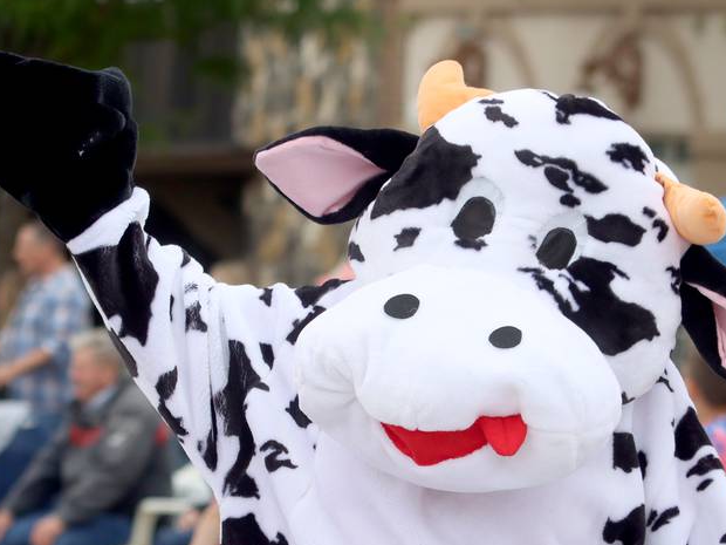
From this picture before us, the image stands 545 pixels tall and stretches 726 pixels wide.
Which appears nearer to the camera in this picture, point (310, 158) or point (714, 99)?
point (310, 158)

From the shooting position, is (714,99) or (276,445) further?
(714,99)

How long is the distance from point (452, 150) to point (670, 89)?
26445mm

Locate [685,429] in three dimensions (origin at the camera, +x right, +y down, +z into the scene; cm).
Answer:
(52, 25, 603)

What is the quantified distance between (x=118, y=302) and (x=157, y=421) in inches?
339

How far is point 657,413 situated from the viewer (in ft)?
19.4

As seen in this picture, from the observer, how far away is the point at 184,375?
5845 millimetres

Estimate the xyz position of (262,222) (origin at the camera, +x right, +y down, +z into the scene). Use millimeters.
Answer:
(-959, -482, 35726)

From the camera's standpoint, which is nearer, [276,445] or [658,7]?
[276,445]

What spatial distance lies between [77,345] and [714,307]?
928 centimetres

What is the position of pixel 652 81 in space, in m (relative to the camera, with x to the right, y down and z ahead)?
(2.49, -1.64, 32.06)

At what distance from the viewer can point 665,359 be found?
18.7 feet

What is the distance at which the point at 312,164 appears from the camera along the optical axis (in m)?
6.15

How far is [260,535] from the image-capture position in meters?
5.89

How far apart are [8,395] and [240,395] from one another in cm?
1247

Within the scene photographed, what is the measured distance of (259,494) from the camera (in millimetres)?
5890

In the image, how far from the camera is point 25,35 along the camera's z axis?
23313mm

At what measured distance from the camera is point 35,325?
16459mm

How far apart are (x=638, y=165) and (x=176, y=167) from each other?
29298mm

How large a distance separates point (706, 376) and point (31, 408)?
21.0ft

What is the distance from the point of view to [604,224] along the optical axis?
5.64m
